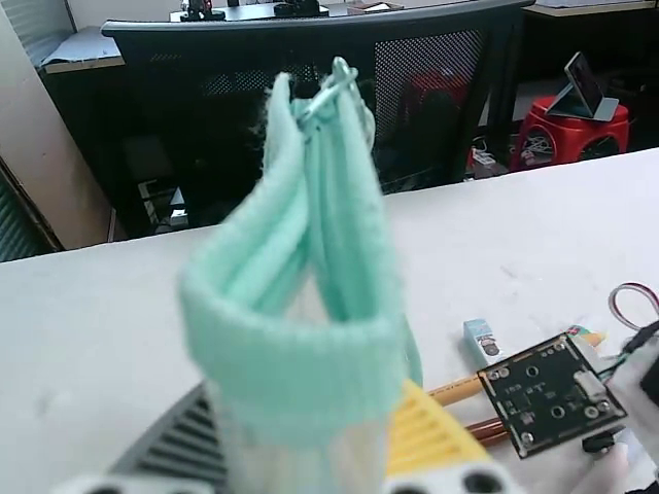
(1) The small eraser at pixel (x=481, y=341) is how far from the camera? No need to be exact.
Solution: 33 centimeters
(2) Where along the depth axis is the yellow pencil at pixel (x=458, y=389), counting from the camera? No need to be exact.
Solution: 30 centimeters
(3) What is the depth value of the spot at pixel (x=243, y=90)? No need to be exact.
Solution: 58 centimeters
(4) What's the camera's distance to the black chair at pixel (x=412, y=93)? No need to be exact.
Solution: 62 centimeters
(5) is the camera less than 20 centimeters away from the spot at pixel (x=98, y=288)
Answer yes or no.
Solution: No
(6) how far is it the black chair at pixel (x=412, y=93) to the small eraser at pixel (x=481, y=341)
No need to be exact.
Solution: 40 centimeters
